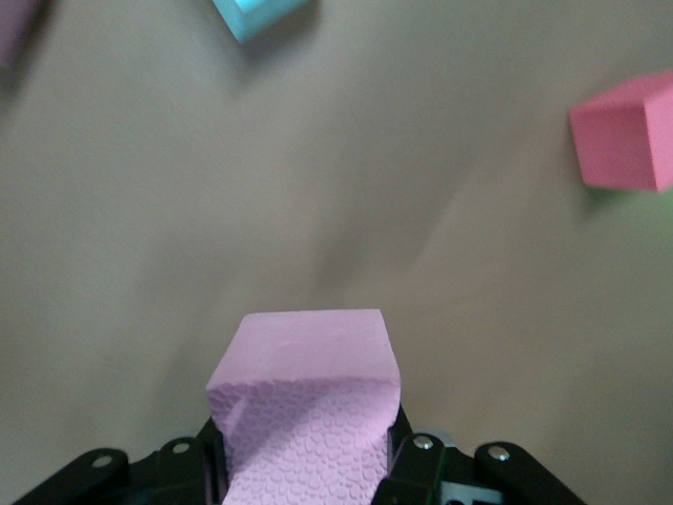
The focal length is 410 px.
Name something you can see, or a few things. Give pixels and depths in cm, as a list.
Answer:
- pink cube (616, 145): 26.6 cm

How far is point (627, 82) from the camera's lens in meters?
0.293

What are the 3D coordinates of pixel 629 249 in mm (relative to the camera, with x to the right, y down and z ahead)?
(243, -4, 337)

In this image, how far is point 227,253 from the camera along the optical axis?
0.262 metres

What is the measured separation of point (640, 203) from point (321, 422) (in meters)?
0.337

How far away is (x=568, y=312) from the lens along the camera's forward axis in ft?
1.112

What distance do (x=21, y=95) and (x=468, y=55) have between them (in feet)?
0.860

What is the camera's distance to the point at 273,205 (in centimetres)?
26.1

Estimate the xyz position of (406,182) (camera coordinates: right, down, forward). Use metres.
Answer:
(0.046, -0.049, 0.277)

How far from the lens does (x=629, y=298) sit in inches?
13.81

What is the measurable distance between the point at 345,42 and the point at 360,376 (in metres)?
0.206

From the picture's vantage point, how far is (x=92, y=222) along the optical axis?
239 mm

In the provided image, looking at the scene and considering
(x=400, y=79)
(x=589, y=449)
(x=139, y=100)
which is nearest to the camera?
(x=139, y=100)

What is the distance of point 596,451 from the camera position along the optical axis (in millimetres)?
391

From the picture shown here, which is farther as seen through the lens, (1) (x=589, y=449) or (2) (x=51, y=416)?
(1) (x=589, y=449)

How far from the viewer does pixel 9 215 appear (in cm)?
22.8

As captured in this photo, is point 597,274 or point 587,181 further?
point 597,274

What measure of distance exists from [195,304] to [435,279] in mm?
170
